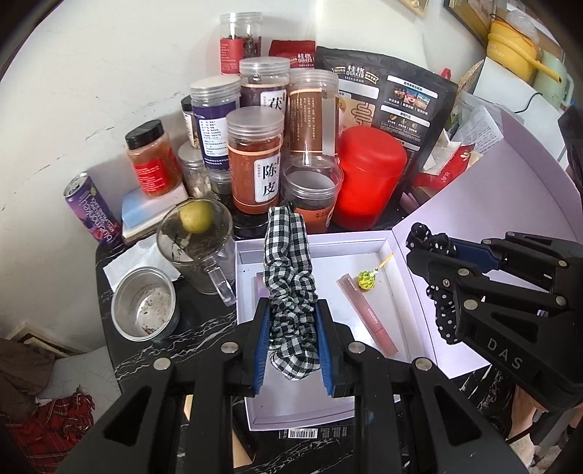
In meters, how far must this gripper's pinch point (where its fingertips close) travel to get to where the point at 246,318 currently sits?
0.159

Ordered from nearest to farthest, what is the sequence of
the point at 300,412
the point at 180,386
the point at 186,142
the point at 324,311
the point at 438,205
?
the point at 180,386 → the point at 324,311 → the point at 300,412 → the point at 438,205 → the point at 186,142

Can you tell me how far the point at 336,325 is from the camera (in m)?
0.097

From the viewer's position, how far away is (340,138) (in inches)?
11.01

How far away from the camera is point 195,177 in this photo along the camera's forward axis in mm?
313

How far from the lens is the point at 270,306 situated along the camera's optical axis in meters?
0.110

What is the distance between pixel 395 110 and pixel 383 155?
0.385 ft

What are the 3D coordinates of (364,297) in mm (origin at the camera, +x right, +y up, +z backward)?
(99, -68, -286)

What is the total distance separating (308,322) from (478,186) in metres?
0.261

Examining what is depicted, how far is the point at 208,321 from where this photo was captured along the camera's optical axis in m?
0.271

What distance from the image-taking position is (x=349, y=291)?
29.8 centimetres

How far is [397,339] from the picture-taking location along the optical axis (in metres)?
0.267

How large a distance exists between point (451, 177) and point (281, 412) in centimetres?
44.0

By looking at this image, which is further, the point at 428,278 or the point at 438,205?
the point at 438,205

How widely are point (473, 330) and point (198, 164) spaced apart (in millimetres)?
347

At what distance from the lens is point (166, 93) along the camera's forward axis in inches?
9.13

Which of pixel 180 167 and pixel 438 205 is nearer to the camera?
pixel 438 205

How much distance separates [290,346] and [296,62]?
396 millimetres

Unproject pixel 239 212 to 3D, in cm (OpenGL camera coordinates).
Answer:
(-6.4, 4.2, -27.3)

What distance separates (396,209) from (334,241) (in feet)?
0.637

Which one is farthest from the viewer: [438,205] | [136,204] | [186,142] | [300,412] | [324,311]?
[186,142]

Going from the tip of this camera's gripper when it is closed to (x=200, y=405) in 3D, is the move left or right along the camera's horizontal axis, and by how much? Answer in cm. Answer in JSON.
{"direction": "left", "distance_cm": 2.5}

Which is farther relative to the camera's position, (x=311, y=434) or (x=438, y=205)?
(x=438, y=205)

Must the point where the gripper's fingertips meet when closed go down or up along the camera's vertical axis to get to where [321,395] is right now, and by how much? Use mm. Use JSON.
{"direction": "down", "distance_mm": 145}

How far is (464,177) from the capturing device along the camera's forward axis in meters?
0.212

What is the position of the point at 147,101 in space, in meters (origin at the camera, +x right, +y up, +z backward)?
(-0.208, 0.211, -0.223)

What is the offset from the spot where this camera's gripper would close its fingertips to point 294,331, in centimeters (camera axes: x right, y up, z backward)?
(0.2, -0.6, 2.8)
